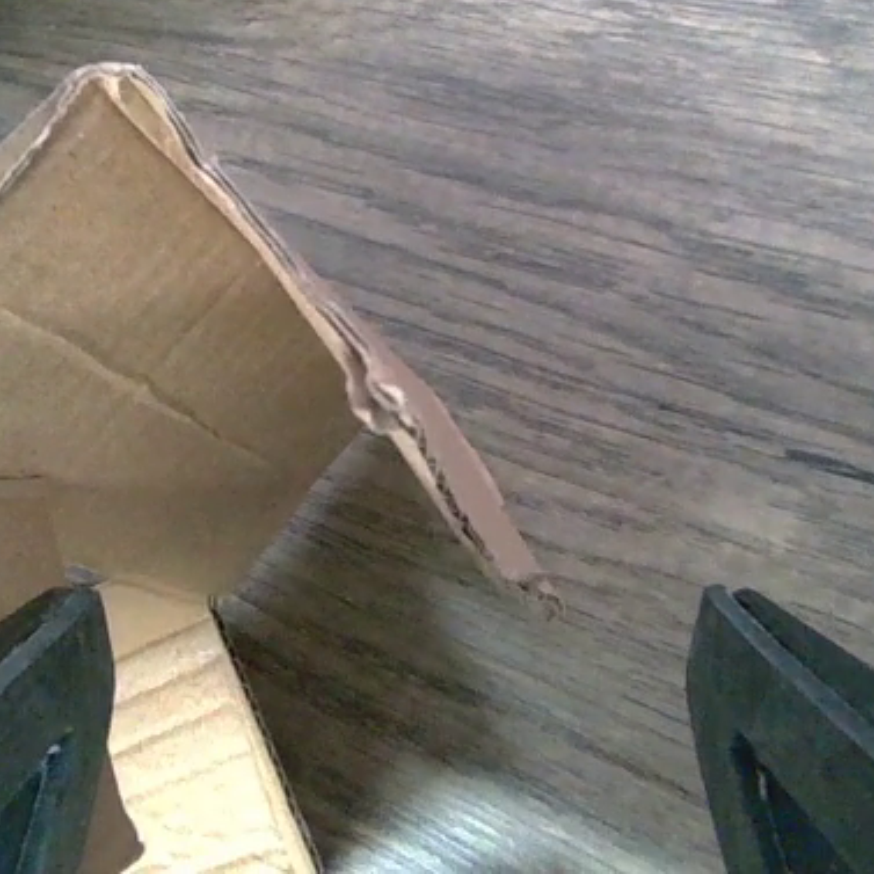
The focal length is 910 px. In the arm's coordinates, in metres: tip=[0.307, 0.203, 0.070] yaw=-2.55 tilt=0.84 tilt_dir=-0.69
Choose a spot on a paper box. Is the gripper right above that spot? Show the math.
Paper box: pixel (98, 376)
Going straight down, the gripper lands at: (508, 648)
Gap right in the image ≈ -0.035 m
Gap up in the image ≈ 0.030 m
Image right, in the arm's axes = (cos(yaw), sin(yaw)) = (cos(-2.55), sin(-2.55)) = (-0.830, -0.558)
Image up, in the arm's axes = (-sin(yaw), cos(yaw)) = (0.558, -0.830)
Move = gap right × image right + gap up × image up = -0.035 × (-0.830, -0.558) + 0.030 × (0.558, -0.830) = (0.046, -0.005) m
Goal = tip + move = (0.307, 0.203) + (0.046, -0.005) = (0.353, 0.198) m
Distance to move = √(0.046² + (-0.005)²) = 0.046 m
Lined up (within 0.02 m)? 0.046 ≥ 0.02, so no
